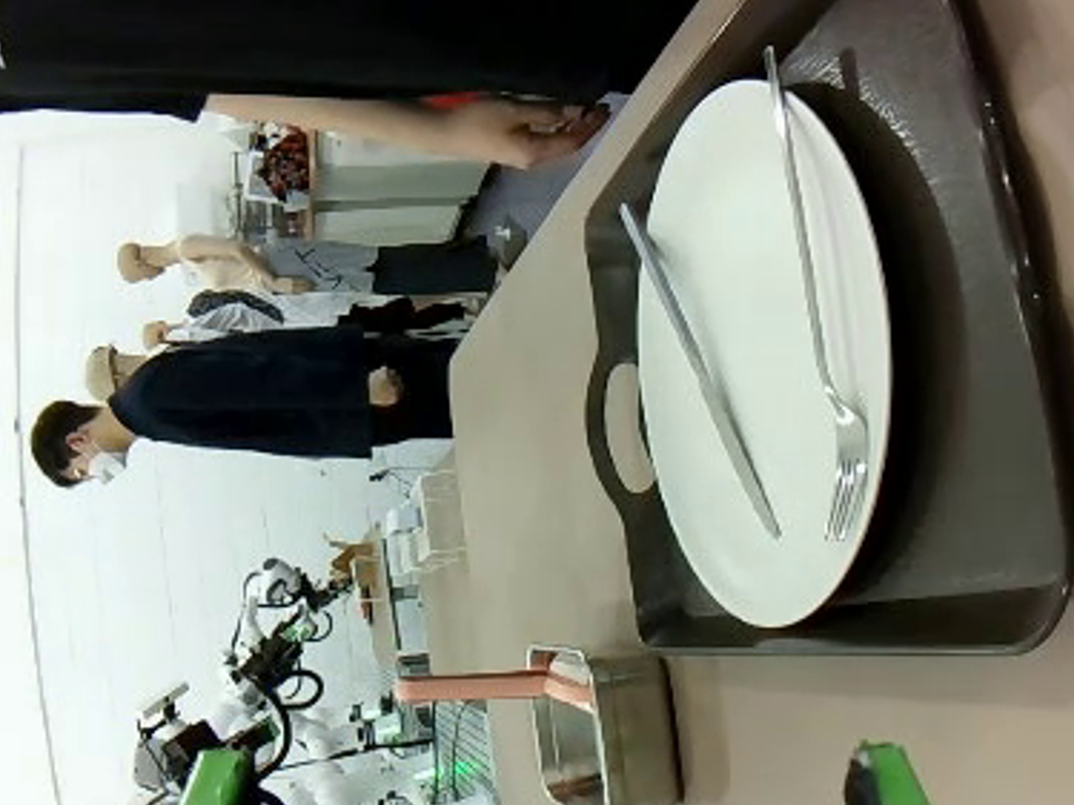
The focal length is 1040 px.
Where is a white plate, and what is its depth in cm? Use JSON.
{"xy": [720, 222], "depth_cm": 51.2}
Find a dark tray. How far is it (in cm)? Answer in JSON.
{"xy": [960, 568], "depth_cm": 37.6}
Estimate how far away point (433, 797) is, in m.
2.788
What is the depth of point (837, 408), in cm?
41.8
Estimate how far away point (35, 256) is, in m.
4.108
